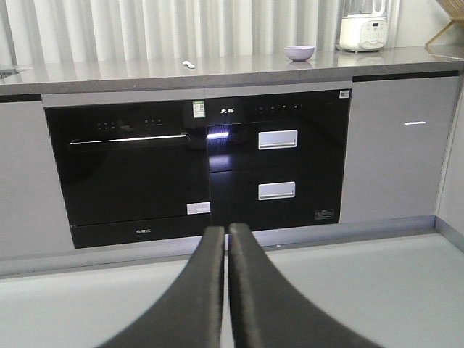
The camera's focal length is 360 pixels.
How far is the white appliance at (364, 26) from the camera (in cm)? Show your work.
Physical size ~ 22.3 cm
Edges: (340, 26), (387, 26)
Size in pixels = 387 - 340 = 47 px
Distance from the camera = focal length * physical size / size in pixels = 360 * 22.3 / 47 = 170.8 cm
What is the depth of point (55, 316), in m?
1.33
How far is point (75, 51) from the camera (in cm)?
186.8
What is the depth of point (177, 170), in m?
1.46
